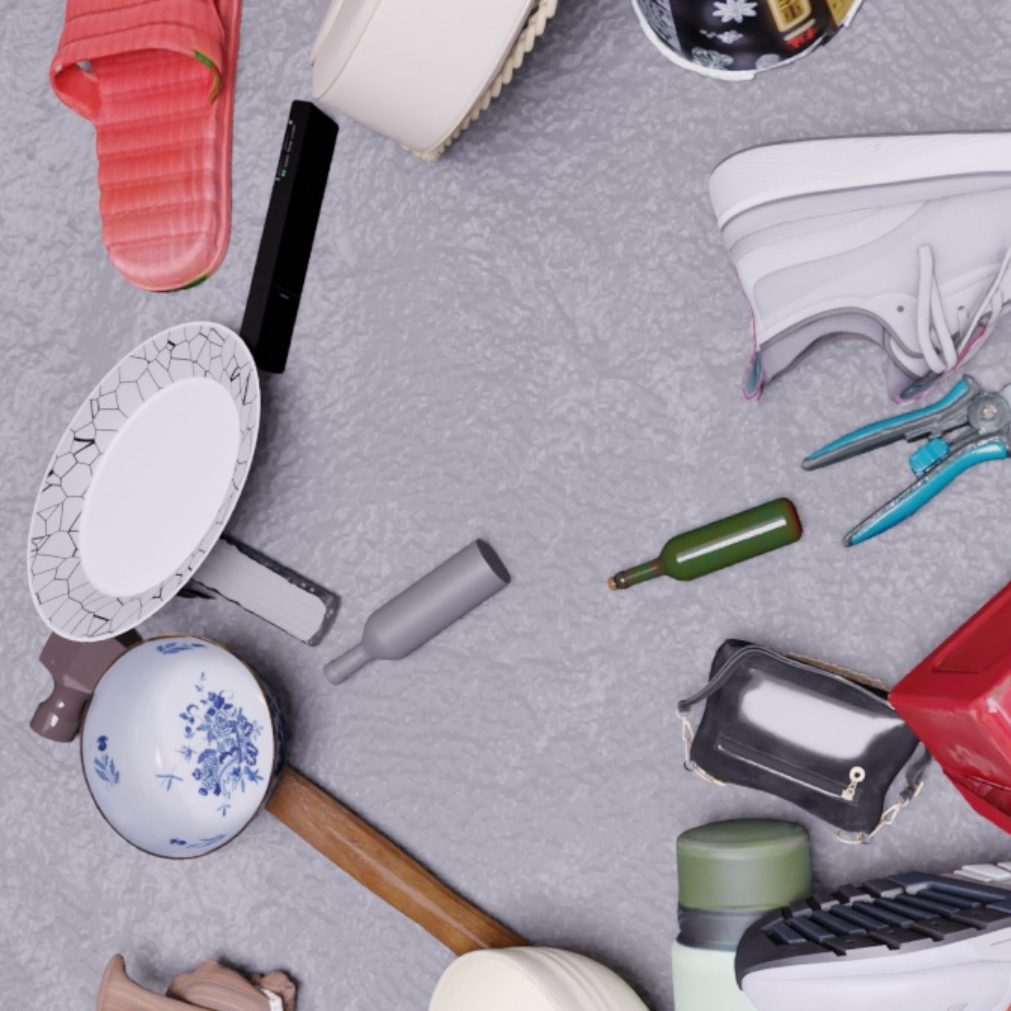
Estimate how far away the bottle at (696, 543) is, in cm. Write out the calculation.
Opposite edges: (608, 585), (798, 515)
Physical size: about 10.6 cm
Size in the image = sqrt((798 - 608)^2 + (585 - 515)^2) = 202 px
Focal length: about 1380 px
Distance = focal length * physical size / size in the image = 1380 * 10.6 / 202 = 72.4 cm
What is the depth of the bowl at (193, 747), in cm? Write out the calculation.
Opposite edges: (181, 635), (181, 858)
Physical size: about 11.7 cm
Size in the image = 858 - 635 = 223 px
Distance = focal length * physical size / size in the image = 1380 * 11.7 / 223 = 72.4 cm
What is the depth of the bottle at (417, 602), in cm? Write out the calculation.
Opposite edges: (325, 678), (498, 556)
Physical size: about 11.4 cm
Size in the image = sqrt((498 - 325)^2 + (678 - 556)^2) = 212 px
Distance = focal length * physical size / size in the image = 1380 * 11.4 / 212 = 74.2 cm
